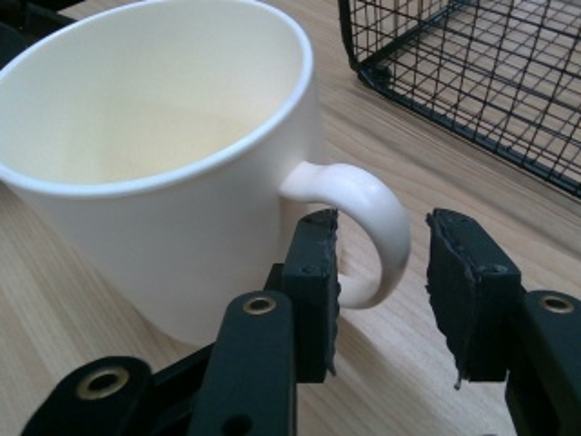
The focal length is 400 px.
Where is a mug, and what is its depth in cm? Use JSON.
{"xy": [147, 122], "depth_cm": 13.6}
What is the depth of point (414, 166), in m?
0.197
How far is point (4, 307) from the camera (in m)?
0.163
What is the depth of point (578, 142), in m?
0.186
